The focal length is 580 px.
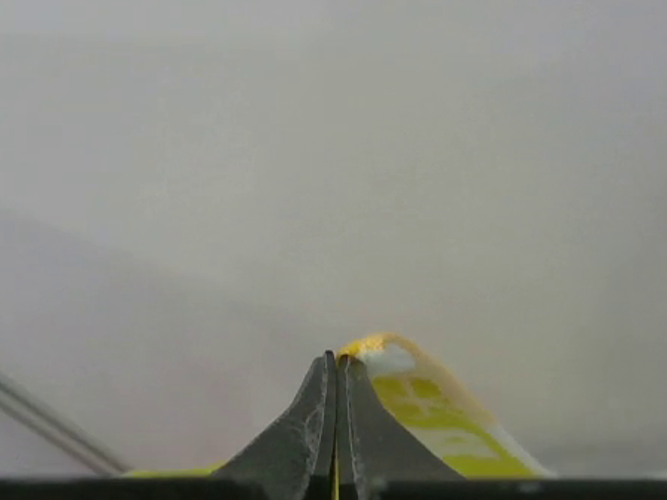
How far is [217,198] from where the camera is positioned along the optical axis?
0.469 m

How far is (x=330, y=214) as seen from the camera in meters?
0.452

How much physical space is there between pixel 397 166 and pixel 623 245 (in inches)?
6.69

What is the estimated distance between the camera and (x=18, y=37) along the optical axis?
16.39 inches

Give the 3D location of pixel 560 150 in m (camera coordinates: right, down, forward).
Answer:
(0.147, -0.064, 0.376)

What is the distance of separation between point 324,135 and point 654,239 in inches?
9.48

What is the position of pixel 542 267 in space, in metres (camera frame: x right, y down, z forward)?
(0.159, 0.014, 0.437)

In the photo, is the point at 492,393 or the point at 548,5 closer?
the point at 548,5

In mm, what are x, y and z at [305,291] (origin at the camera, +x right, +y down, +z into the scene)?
(-25, 37, 514)

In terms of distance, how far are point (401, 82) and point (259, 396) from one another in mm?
399

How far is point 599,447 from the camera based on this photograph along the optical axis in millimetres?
557

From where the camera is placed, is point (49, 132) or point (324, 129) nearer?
point (324, 129)

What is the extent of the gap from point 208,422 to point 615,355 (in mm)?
468

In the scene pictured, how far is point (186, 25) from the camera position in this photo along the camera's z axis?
0.383 meters

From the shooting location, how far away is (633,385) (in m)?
0.493

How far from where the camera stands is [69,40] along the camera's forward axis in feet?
1.342

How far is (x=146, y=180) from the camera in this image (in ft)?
1.555

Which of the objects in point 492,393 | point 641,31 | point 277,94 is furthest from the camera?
point 492,393

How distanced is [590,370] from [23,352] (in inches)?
24.93

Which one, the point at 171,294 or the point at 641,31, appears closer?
the point at 641,31

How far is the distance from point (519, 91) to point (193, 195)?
25.8 centimetres

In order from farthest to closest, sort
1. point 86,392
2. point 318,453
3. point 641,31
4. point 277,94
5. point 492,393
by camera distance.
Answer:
point 86,392 > point 492,393 > point 277,94 > point 641,31 > point 318,453

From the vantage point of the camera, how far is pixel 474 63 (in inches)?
13.95
